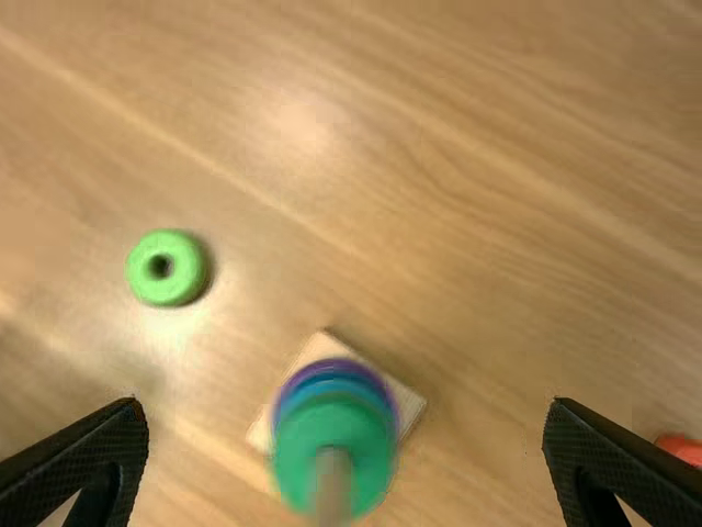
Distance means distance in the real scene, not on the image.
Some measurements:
The distance from point (472, 408) to point (55, 385) is 287 millimeters.
Relative to the camera, point (553, 415) sits at a depth of 91 millimeters.
The distance separating point (23, 107) and point (444, 194) is roughly 314 millimeters.
The vector from point (451, 103) to point (553, 415) has a length of 266 millimeters.
Relative to the camera, point (472, 408) sits at a depth of 288 millimeters.
Point (55, 385) sits 291 millimeters from the camera.
